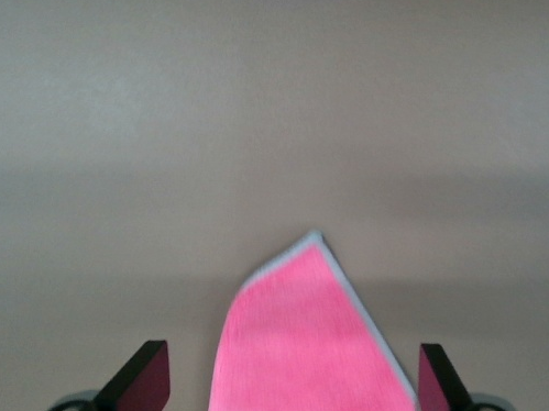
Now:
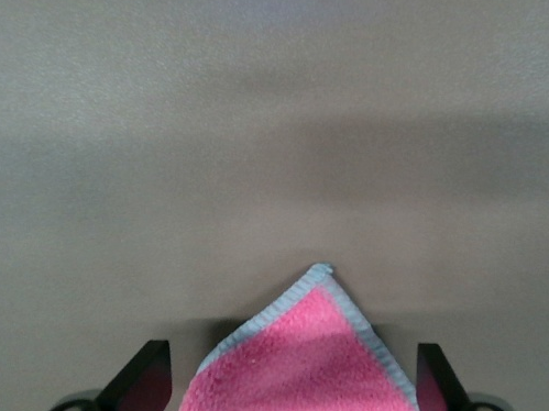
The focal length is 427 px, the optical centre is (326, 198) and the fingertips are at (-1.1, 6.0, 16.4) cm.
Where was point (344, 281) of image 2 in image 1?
[332, 247]
